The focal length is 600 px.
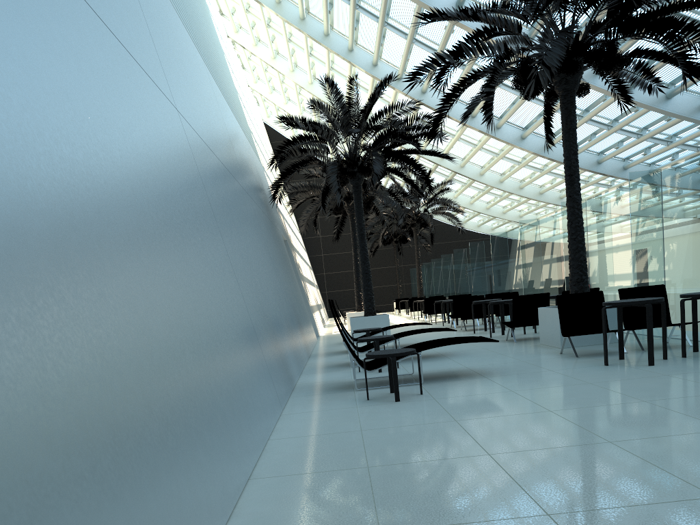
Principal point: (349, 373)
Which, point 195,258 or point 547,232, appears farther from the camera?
point 547,232

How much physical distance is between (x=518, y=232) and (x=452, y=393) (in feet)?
37.9

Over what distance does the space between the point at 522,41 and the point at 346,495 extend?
32.7 ft

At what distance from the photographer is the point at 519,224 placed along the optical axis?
1493cm

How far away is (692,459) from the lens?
3484 millimetres

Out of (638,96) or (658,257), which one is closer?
(658,257)

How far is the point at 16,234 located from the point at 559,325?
28.9 feet

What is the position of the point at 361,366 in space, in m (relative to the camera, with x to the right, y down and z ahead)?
(0.14, -0.09, 7.31)

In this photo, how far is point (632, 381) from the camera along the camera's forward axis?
241 inches

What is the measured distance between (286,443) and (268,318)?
3.26 metres

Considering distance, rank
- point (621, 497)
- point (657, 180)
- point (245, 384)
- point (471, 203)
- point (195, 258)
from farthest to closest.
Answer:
point (471, 203) → point (657, 180) → point (245, 384) → point (195, 258) → point (621, 497)

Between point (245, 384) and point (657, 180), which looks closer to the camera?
point (245, 384)

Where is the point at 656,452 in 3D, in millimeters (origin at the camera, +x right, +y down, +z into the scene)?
(1901, 488, 3695)

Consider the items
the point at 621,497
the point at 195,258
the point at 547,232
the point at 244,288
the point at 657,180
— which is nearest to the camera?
the point at 621,497

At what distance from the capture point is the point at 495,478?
3.50 meters

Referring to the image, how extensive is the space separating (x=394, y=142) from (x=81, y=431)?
14.0 m

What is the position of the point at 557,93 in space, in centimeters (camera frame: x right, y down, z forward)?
(339, -458, 975)

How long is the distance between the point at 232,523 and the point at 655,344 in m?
7.87

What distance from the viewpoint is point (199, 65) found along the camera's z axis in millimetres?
9735

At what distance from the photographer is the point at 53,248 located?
2.22 meters

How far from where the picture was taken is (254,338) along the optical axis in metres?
6.17

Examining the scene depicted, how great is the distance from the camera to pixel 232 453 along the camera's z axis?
3.78 metres

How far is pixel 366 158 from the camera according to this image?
49.7 ft
